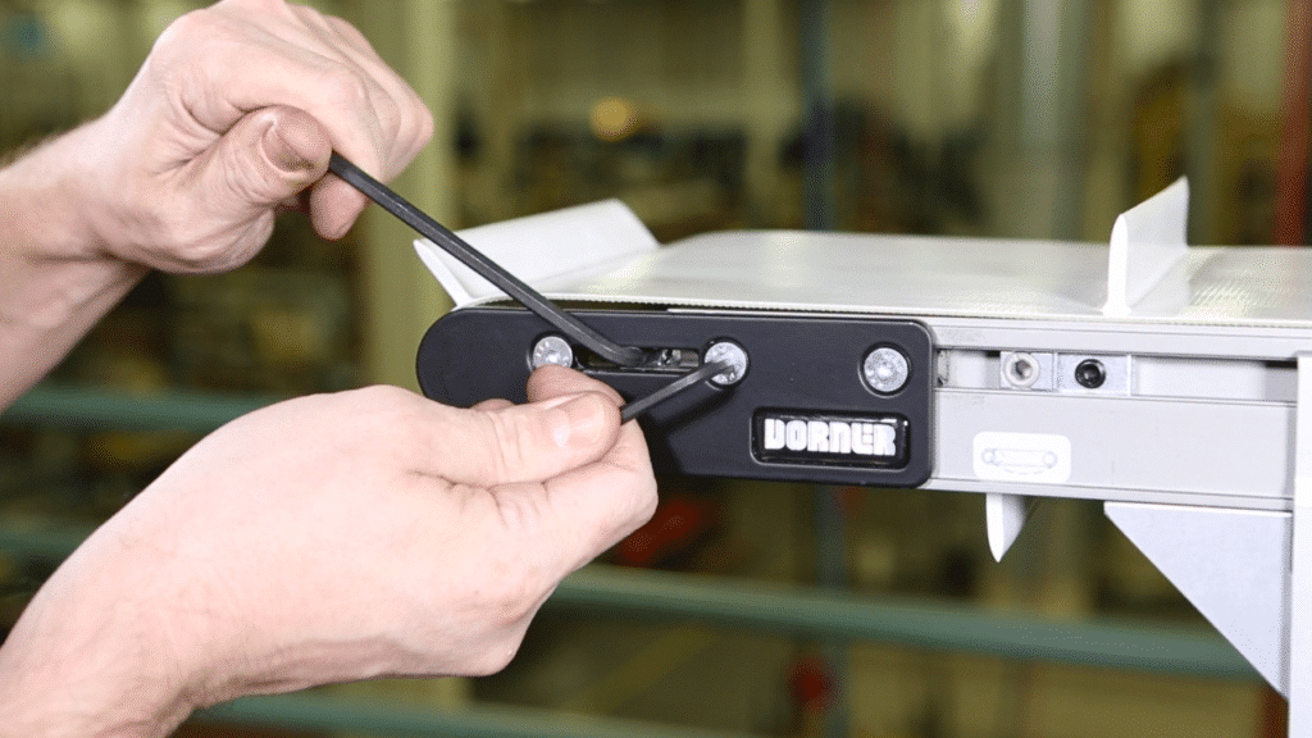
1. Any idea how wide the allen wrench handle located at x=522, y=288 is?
0.2 inches.
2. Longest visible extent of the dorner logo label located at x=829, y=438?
1.9 inches.
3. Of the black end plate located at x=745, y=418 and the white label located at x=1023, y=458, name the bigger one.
The black end plate.
